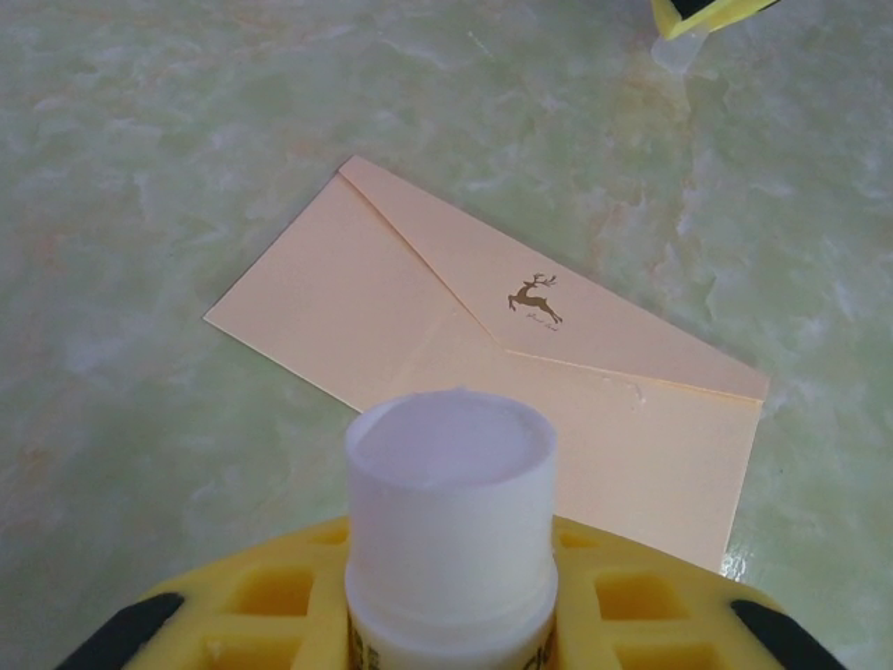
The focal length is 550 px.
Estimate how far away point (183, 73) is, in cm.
27.7
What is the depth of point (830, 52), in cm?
38.1
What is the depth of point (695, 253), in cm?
27.6
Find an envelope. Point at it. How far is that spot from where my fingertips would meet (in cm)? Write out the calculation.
Where the fingertips would meet: at (452, 506), depth: about 9.5 cm
Envelope: at (349, 321), depth: about 22.7 cm
Forward = object depth - fingertip depth = 22.7 - 9.5 = 13.2 cm
Right of the fingertips: about -4.1 cm
Down from the fingertips: about -3.5 cm
Total distance = sqrt(forward^2 + right^2 + down^2) = sqrt(13.2^2 + (-4.1)^2 + (-3.5)^2) = 14.3 cm
